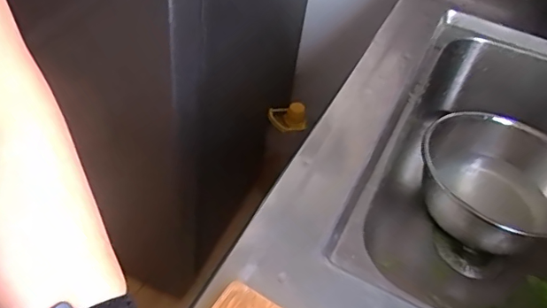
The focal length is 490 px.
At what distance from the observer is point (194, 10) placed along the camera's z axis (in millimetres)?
758

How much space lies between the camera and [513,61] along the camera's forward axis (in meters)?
0.932

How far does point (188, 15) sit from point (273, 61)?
640mm

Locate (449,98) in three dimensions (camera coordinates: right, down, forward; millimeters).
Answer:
(346, -109, 994)

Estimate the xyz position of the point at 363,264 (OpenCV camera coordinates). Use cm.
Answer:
(9.2, 11.4, 51.3)

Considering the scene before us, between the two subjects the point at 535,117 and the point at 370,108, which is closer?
the point at 370,108

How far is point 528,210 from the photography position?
2.929 ft

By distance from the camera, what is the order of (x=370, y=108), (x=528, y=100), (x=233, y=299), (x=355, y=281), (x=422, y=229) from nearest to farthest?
1. (x=233, y=299)
2. (x=355, y=281)
3. (x=370, y=108)
4. (x=422, y=229)
5. (x=528, y=100)

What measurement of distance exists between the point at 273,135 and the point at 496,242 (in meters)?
0.788

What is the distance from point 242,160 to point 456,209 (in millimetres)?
827

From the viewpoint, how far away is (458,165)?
0.935 meters

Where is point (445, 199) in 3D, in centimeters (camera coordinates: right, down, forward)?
(25.9, 6.9, 75.9)

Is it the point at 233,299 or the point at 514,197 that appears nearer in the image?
the point at 233,299

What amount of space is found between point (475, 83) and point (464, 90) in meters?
0.024

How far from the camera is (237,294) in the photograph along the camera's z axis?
0.428 m

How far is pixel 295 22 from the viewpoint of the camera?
1.338 meters

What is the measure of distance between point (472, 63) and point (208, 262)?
0.793 meters

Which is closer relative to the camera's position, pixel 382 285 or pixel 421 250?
pixel 382 285

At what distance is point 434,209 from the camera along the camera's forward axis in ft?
2.637

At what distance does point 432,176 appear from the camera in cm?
76.5

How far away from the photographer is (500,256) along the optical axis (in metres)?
0.789

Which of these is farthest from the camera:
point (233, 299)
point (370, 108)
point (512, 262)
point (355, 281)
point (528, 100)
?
point (528, 100)

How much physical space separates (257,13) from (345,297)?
3.428 ft
